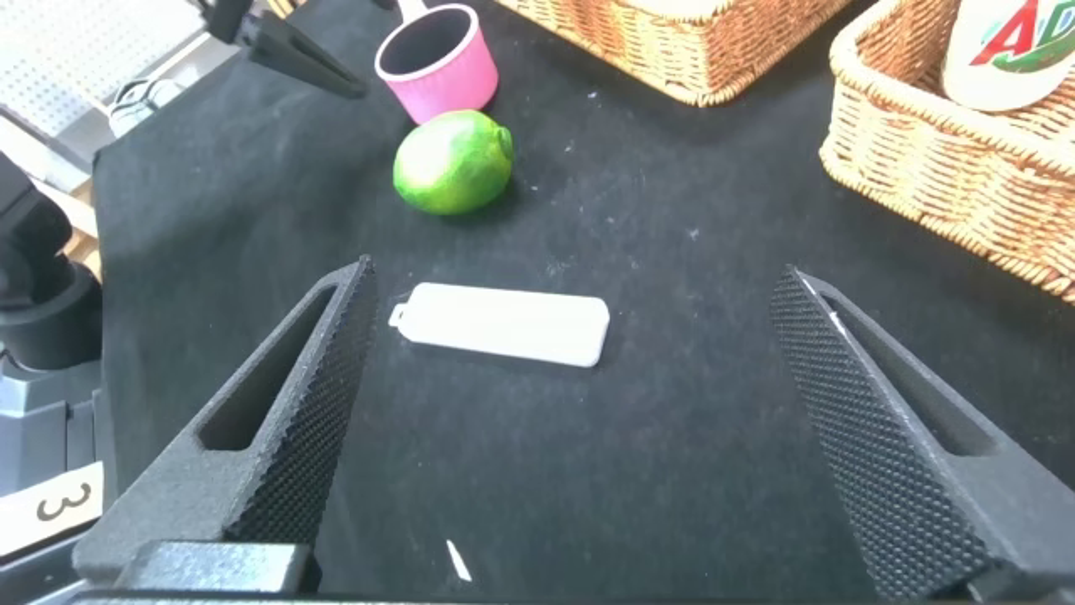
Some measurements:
> What's the distance from my viewpoint to the green fruit at [454, 157]? No need to be exact.
Depth: 34 cm.
> Does the green fruit at [454, 157] surpass 3.6 cm in width?
Yes.
